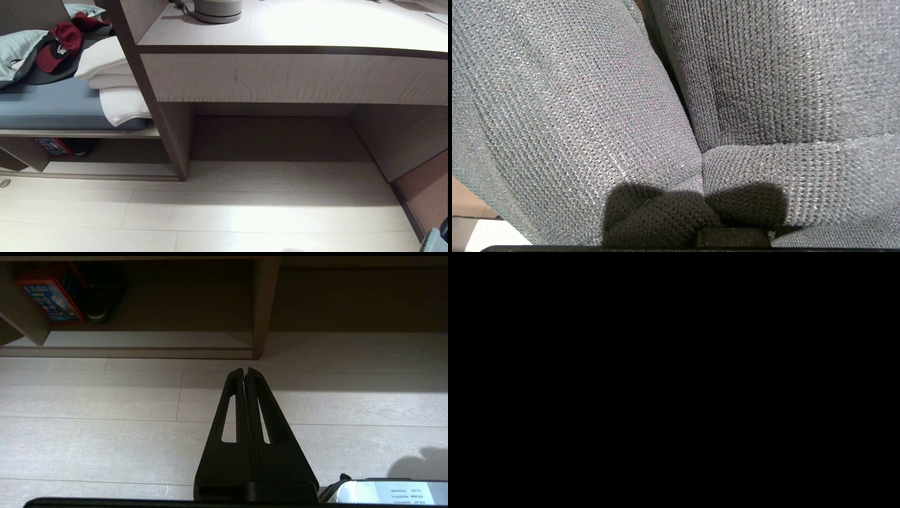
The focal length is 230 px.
[INFO] camera range to point (x=477, y=219): 44 cm.
[INFO] depth at point (x=469, y=240): 43 cm.
[INFO] point (x=501, y=237) distance from lens: 43 cm.
[INFO] point (x=477, y=219)–point (x=469, y=240) distance: 3 cm.
